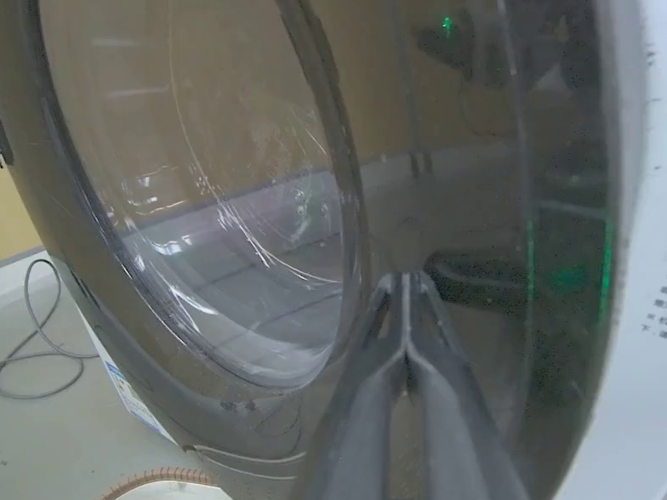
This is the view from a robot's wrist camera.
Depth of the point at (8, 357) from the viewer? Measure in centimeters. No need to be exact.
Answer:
It's 86 centimeters away.
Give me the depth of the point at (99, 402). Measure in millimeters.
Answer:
It's about 748 millimeters away.
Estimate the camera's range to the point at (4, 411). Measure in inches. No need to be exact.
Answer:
The point at (4, 411) sits about 29 inches away.
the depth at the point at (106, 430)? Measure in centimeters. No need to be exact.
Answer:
The point at (106, 430) sits about 70 centimeters away.
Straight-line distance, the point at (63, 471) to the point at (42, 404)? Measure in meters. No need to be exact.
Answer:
Somewhere around 0.16 meters.
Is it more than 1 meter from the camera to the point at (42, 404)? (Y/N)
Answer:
N
